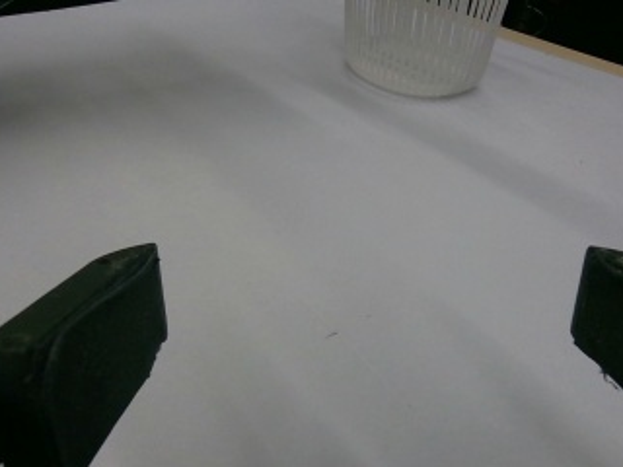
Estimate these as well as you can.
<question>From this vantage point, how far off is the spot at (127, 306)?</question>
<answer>7.5 centimetres</answer>
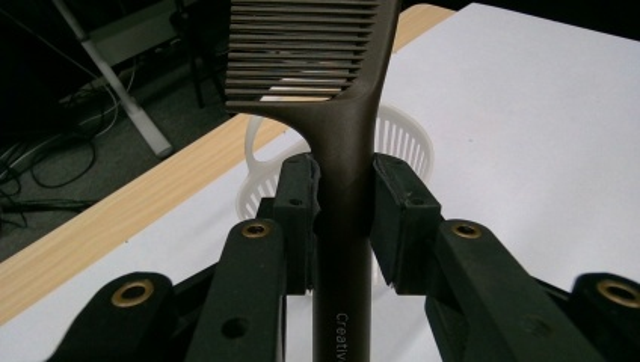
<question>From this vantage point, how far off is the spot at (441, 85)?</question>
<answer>40.4 centimetres</answer>
